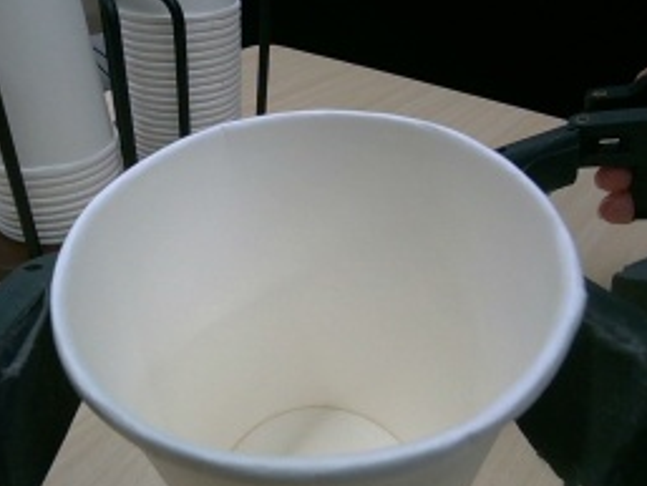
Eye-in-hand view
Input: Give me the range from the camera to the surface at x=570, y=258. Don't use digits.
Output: seven centimetres
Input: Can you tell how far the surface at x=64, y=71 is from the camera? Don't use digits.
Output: twenty-four centimetres
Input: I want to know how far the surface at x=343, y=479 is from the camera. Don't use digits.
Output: five centimetres
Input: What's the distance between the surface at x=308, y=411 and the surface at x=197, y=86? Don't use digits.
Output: twenty-three centimetres
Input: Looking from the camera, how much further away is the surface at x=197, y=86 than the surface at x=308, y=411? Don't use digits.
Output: seventeen centimetres
